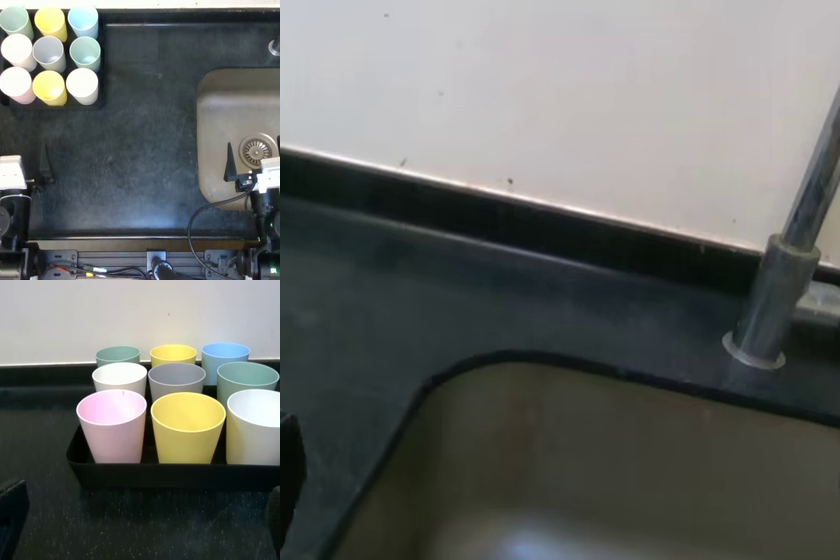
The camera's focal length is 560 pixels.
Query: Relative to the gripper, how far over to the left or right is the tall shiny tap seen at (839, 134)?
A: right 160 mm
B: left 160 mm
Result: A
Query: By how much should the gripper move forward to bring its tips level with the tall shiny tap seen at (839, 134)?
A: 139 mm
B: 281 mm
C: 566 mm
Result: B
